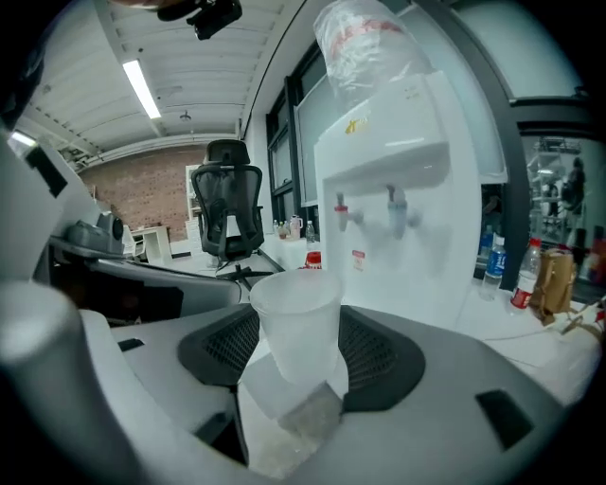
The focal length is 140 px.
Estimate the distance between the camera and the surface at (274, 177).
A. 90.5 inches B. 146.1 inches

A

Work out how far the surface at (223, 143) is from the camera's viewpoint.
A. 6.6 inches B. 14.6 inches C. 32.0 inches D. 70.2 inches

C

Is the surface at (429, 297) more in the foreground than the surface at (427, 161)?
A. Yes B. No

B

